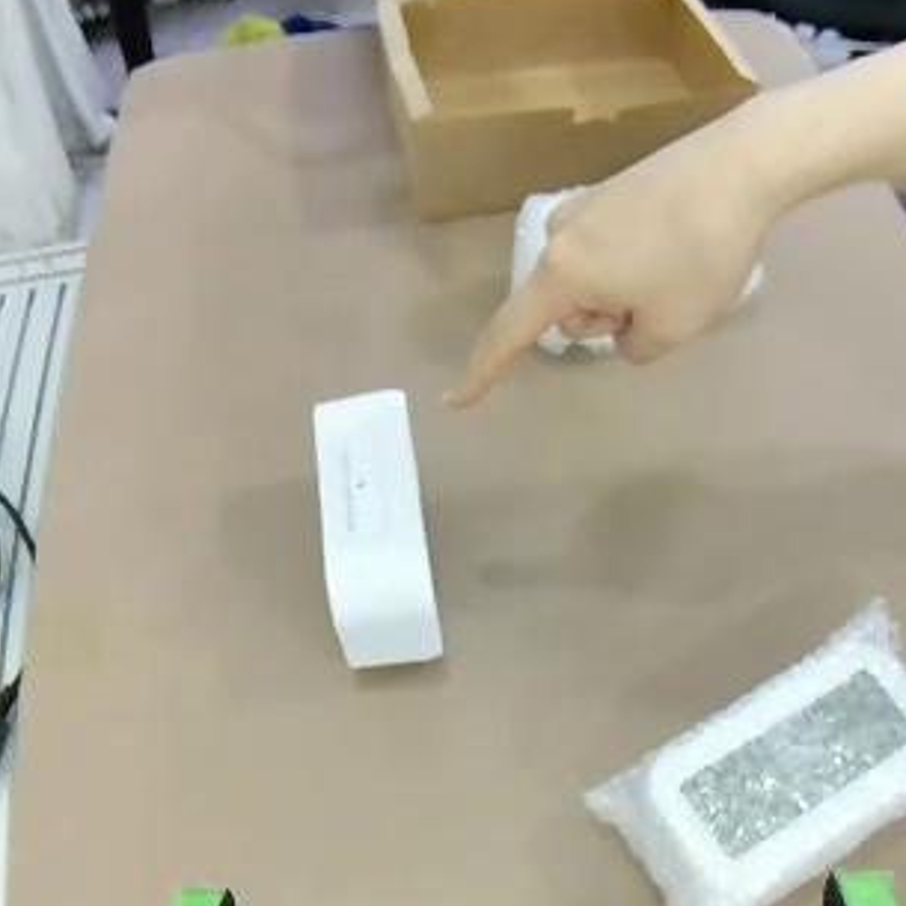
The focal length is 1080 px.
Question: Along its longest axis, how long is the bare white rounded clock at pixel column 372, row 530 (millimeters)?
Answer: 140 mm

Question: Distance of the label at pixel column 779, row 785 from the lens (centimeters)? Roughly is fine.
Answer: 45 cm

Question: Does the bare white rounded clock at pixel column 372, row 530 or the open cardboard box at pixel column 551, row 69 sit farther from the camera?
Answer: The open cardboard box

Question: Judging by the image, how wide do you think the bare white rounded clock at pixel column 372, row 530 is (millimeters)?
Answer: 49 mm

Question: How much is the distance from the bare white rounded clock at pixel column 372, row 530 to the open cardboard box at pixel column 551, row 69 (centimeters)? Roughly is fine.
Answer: 52 cm

